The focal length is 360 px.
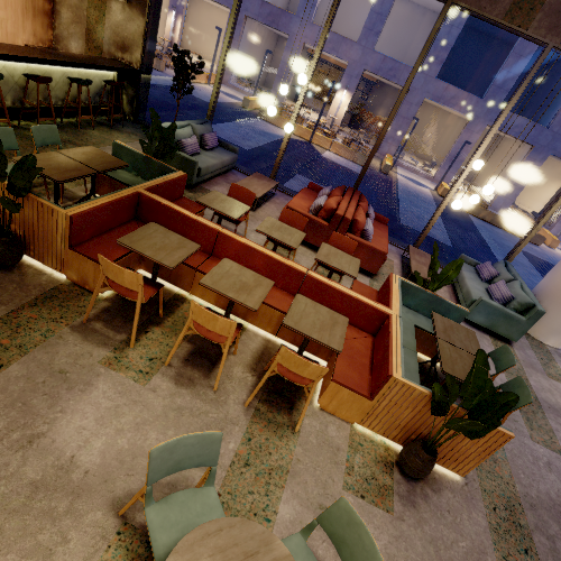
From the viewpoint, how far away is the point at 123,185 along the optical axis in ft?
18.0

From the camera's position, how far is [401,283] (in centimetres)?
543

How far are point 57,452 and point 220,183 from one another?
6.67 meters

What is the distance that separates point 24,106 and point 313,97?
2577cm

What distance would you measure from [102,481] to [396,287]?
4.13 metres

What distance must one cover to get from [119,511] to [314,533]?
147 centimetres

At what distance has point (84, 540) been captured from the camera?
2.15 metres

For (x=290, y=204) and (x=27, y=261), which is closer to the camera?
(x=27, y=261)

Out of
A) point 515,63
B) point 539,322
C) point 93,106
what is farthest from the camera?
point 515,63

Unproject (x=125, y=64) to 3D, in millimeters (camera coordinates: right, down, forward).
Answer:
(-3753, -5172, 8897)

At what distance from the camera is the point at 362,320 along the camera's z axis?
4.48m

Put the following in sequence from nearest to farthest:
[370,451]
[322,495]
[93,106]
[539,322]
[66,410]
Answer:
[66,410], [322,495], [370,451], [539,322], [93,106]

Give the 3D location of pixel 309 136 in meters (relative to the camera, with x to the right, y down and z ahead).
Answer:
(1.46, -7.39, 19.06)

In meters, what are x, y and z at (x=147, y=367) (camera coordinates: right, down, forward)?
(-1.29, 0.85, 3.41)

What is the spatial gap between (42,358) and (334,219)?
5125 mm

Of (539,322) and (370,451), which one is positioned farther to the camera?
(539,322)

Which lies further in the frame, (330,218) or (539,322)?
(539,322)

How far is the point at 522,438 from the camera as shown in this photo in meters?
4.67

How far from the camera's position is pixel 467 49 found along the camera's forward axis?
2718 centimetres

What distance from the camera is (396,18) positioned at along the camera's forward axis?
1083 inches

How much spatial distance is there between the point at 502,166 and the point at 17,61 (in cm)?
2749

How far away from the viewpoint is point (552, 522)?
3.68 m

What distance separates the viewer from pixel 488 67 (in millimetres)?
27280
